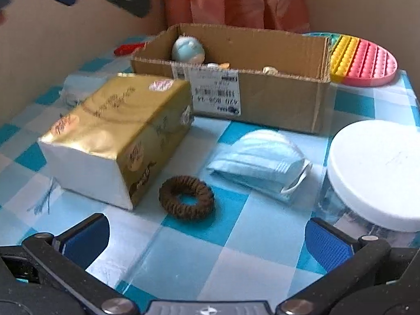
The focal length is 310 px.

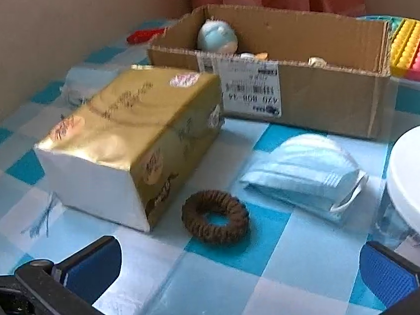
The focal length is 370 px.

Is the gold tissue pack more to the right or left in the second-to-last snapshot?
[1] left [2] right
[1] left
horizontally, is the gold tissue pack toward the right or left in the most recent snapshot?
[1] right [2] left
[2] left
